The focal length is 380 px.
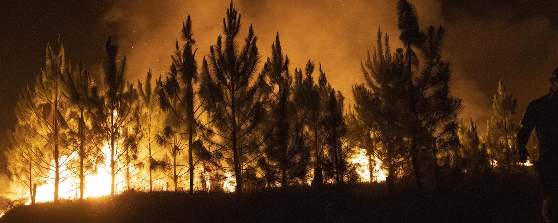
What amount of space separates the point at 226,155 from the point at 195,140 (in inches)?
54.5

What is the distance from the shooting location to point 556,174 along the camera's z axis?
411 cm

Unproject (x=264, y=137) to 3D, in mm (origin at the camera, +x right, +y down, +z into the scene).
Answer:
(-599, 1104, 15770)

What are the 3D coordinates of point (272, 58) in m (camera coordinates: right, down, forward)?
(-0.26, -2.32, 16.71)

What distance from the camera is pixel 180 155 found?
2467 centimetres

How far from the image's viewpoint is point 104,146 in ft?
64.0

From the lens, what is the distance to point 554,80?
439 centimetres

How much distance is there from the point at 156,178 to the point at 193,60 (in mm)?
13176

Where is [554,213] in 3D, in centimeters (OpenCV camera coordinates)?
(304, 113, 408)

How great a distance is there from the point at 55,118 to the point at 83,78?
262cm

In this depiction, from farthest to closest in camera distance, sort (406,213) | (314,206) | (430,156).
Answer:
(430,156) → (314,206) → (406,213)

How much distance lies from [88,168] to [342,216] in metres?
14.2

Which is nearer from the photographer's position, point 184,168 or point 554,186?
point 554,186

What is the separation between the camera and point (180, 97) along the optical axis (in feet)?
50.1

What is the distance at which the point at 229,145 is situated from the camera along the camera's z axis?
1593cm

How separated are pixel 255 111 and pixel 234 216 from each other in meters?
4.51

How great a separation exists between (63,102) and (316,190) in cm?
1454

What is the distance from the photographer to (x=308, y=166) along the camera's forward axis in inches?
623

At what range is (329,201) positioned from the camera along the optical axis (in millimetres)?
12808

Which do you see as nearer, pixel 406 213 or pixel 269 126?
pixel 406 213

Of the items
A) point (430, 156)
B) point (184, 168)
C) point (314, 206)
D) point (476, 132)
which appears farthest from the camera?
point (476, 132)

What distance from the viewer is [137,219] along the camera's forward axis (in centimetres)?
1212

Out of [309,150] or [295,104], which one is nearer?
[309,150]
